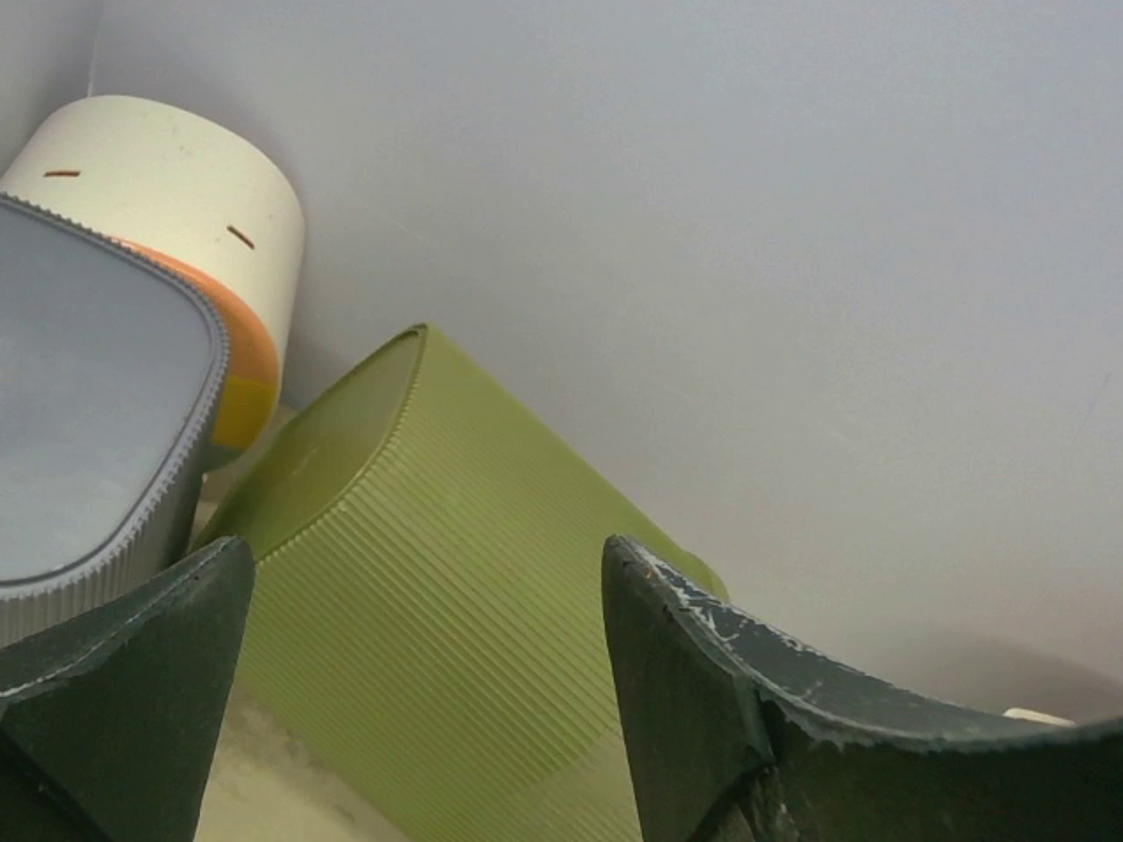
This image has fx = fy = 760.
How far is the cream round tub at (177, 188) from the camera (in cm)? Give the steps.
Actual size: about 24.0 cm
Opposite edges: (74, 100), (283, 359)
Apparent size = sqrt((283 - 74)^2 + (359 - 100)^2) = 333 px
Depth = focal length * actual size / apparent size = 760 * 24.0 / 333 = 54.8 cm
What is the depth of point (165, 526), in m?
0.35
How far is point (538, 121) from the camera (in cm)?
53.2
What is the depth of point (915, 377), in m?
0.58
